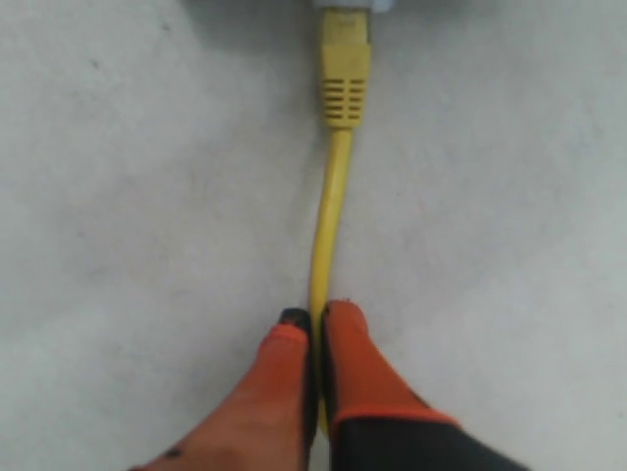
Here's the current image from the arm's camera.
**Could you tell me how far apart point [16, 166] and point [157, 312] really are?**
Approximately 4.9 centimeters.

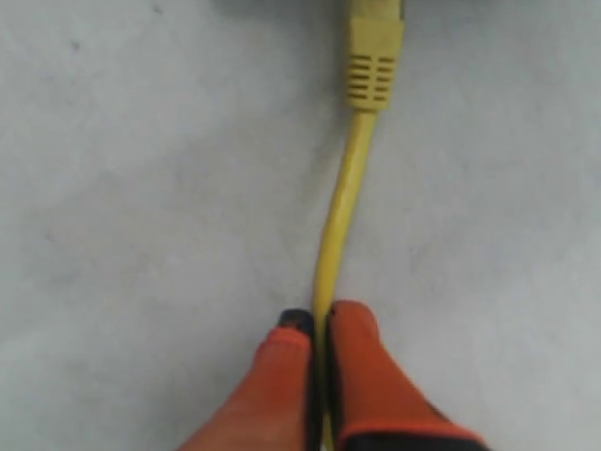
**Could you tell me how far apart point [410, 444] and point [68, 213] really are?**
Approximately 9.1 centimeters.

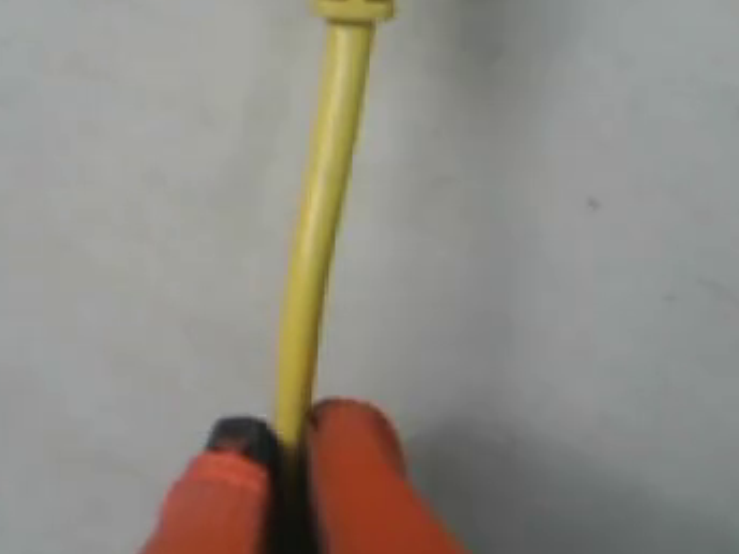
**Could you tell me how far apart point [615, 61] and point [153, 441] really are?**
Approximately 8.4 centimeters.

